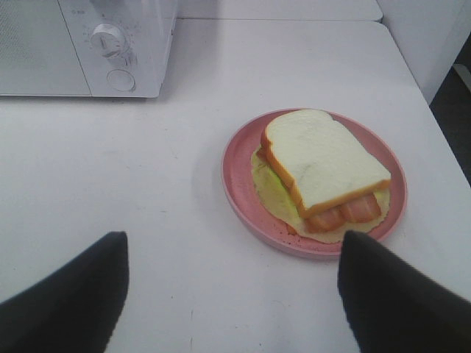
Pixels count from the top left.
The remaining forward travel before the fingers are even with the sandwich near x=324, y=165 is 10.4 inches.
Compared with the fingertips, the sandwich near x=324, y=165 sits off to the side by 4.0 inches right.
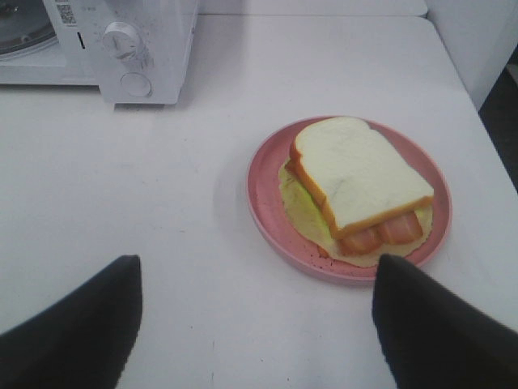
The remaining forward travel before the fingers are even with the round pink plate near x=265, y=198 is 11.7 inches.
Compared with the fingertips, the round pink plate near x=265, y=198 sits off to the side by 0.5 inches right.
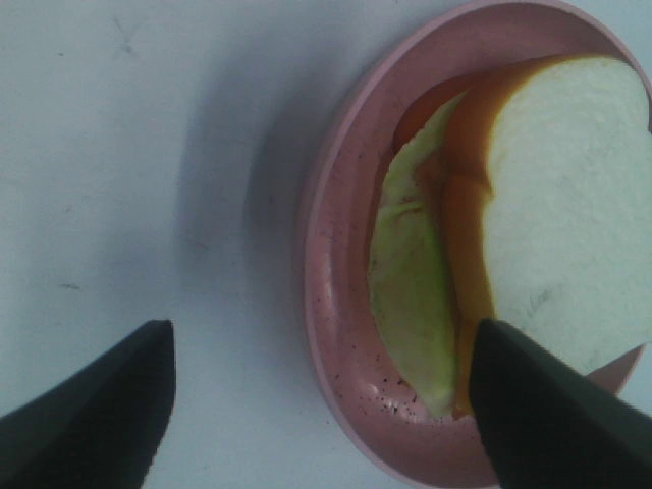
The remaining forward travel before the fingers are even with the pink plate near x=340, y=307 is 3.1 inches.
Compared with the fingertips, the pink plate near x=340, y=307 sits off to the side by 0.3 inches right.
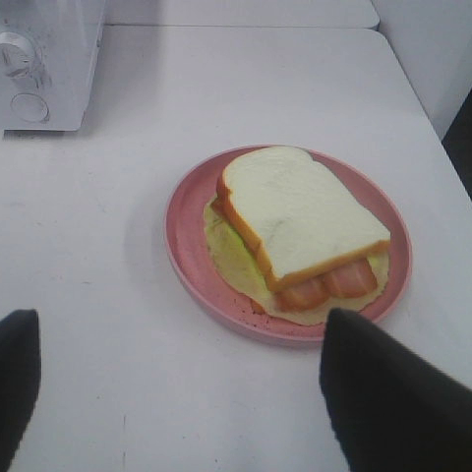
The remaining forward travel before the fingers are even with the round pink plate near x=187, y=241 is 11.8 inches.
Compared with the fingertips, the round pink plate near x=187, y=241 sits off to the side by 0.4 inches right.
